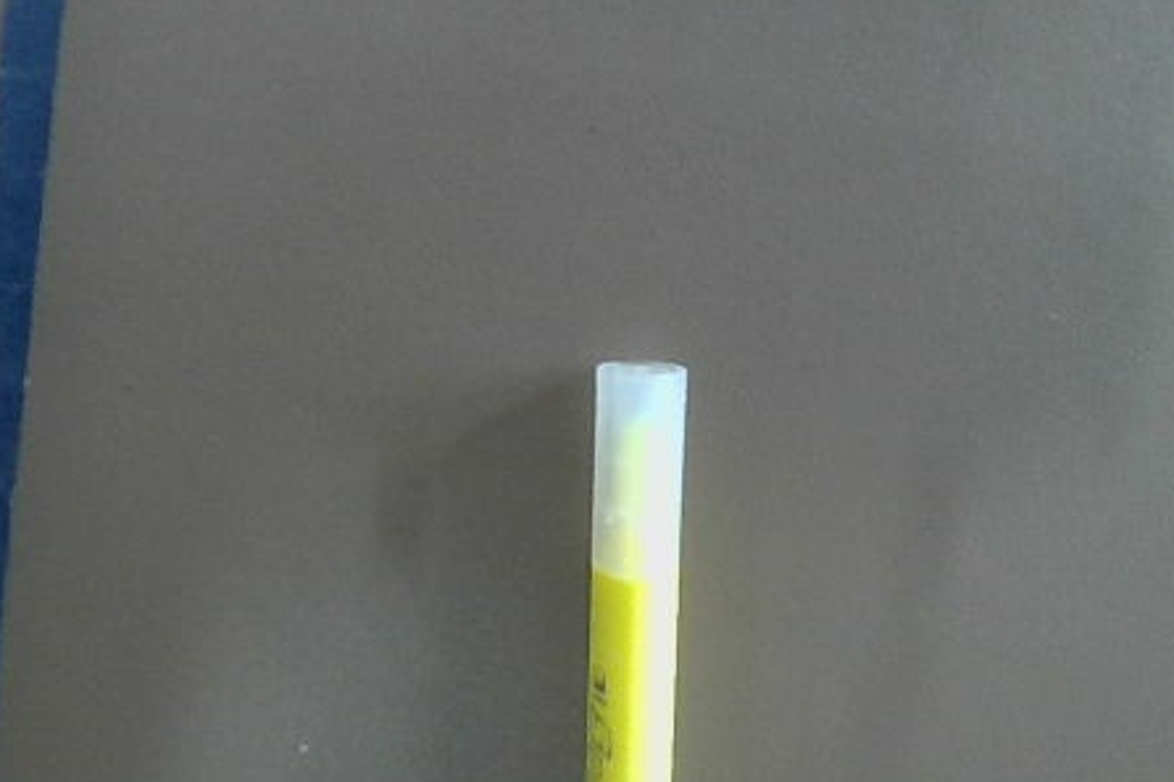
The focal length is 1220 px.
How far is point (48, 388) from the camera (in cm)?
21.3
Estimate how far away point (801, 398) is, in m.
0.217
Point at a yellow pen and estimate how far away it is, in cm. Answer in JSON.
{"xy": [640, 393], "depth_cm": 21.0}
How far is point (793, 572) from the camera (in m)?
0.222
